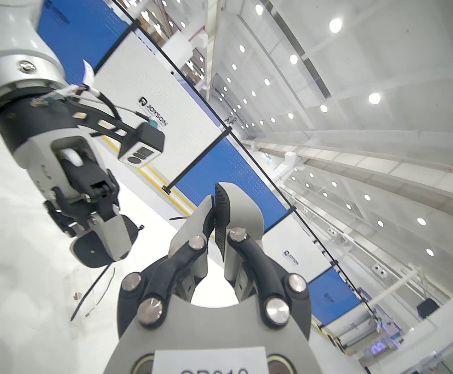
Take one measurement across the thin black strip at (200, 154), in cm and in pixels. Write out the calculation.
Real size ~ 93.2 cm
Opposite edges: (165, 191), (229, 126)
Size in the image = sqrt((229 - 165)**2 + (191 - 126)**2) = 91 px
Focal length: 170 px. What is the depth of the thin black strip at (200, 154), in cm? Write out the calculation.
Depth = focal length * real size / size in the image = 170 * 93.2 / 91 = 174.1 cm
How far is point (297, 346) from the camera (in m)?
0.050
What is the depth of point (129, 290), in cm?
6.6
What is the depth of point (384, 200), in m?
3.865
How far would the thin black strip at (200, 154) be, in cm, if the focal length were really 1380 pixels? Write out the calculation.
Depth = focal length * real size / size in the image = 1380 * 93.2 / 91 = 1413.4 cm
